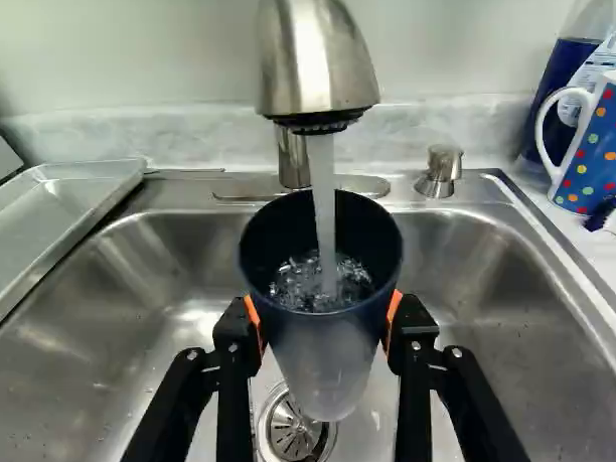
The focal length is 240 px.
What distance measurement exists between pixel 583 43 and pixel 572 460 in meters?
0.410

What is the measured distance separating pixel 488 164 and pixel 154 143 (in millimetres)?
553

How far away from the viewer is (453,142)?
372 millimetres

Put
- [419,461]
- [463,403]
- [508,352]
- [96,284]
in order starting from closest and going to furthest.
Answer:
[419,461], [463,403], [508,352], [96,284]

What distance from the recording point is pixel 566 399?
18.9 cm

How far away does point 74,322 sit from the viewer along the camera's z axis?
0.968 feet

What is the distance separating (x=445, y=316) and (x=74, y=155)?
0.695 meters

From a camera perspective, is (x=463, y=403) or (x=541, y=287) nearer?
(x=463, y=403)

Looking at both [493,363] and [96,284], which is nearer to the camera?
[493,363]

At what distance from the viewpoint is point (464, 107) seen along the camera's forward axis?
34.3 centimetres

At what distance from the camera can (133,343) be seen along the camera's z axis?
1.213 ft

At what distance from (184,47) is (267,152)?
0.174 metres

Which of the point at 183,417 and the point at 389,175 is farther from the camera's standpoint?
the point at 389,175

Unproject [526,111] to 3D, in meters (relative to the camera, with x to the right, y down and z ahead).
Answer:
(0.319, -0.175, 0.335)

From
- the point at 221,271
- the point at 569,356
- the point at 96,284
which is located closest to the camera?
the point at 569,356

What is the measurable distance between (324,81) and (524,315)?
320mm

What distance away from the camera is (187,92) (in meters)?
0.393

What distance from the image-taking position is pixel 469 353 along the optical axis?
0.364ft

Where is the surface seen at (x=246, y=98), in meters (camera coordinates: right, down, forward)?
(-0.096, -0.207, 0.391)

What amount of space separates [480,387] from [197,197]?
0.384 metres

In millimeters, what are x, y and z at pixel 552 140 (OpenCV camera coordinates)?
(310, -116, 287)

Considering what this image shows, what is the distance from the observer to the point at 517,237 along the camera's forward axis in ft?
0.863

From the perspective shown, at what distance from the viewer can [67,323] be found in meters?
0.286
